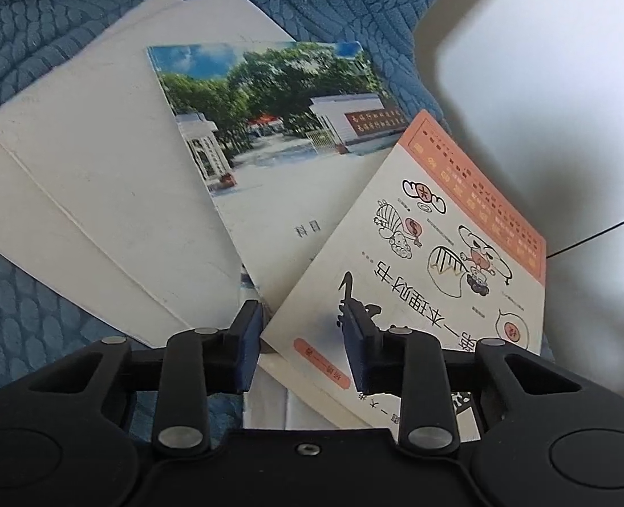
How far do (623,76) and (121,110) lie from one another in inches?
14.68

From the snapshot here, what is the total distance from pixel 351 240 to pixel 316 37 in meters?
0.16

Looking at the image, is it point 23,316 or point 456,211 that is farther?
point 456,211

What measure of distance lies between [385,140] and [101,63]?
0.565ft

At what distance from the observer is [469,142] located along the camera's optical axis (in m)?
0.41

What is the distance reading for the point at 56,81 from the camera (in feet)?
0.53

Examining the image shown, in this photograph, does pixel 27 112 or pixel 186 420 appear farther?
pixel 27 112

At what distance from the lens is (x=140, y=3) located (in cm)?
20.2

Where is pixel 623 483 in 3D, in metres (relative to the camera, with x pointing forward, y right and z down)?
(0.042, 0.044, 0.034)

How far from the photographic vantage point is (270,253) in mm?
187

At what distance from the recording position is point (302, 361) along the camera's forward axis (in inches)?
6.82

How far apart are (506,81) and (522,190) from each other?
10.8 centimetres

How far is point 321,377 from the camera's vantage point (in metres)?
0.17

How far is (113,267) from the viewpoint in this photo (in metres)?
0.15

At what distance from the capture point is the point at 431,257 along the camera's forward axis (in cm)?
22.7

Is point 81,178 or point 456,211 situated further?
point 456,211

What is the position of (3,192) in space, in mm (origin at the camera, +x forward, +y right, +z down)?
(137, -124, -21)
